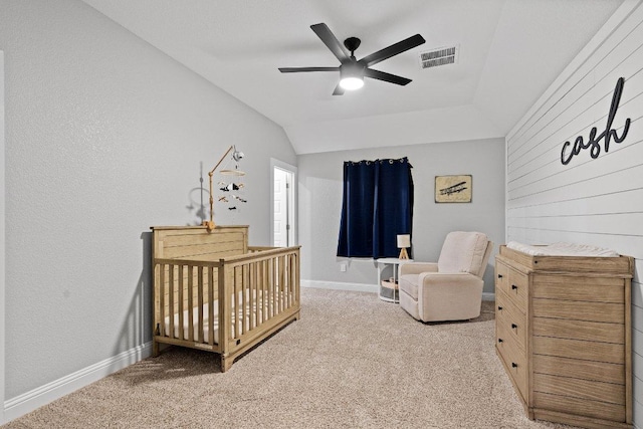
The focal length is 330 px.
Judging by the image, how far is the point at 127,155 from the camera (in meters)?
2.42

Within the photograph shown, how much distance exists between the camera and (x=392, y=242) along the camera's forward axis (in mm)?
4676

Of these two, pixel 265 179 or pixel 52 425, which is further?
pixel 265 179

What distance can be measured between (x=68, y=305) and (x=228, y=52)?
85.6 inches

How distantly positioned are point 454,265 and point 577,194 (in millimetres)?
1778

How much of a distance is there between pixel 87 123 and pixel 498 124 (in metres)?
4.14

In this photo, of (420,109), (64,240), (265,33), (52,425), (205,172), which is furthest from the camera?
(420,109)

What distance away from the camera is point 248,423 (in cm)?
172

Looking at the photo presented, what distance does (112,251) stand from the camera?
2.30 meters

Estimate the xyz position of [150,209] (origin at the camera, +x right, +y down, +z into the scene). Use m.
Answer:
(-1.36, -0.04, 2.61)

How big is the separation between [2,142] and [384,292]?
403cm

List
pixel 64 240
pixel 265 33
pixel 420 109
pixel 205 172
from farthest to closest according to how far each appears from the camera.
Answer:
1. pixel 420 109
2. pixel 205 172
3. pixel 265 33
4. pixel 64 240

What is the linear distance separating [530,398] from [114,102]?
320 centimetres

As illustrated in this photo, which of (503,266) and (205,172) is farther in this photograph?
(205,172)

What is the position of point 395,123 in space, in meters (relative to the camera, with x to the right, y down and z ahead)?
(0.99, -1.22, 4.39)

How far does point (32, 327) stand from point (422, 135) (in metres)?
4.37

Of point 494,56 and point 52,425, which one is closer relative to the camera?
point 52,425

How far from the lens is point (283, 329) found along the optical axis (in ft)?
10.5

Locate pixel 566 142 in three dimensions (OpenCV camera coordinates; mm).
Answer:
(1786, -528, 2396)

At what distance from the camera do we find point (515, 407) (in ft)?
6.11

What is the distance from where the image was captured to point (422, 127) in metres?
4.38

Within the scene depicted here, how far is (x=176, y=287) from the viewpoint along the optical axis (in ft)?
9.21

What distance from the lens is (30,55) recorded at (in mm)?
1858
